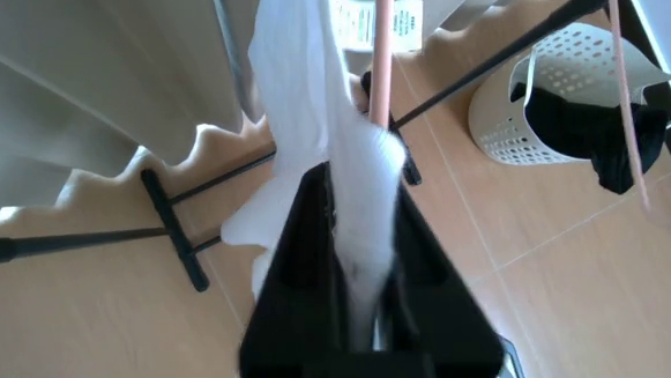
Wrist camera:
range to pixel 204,312	1.13 m.
sensor-to-pixel 211,173 distance	1.15 m.
lens-to-pixel 613,353 distance	1.34 m.
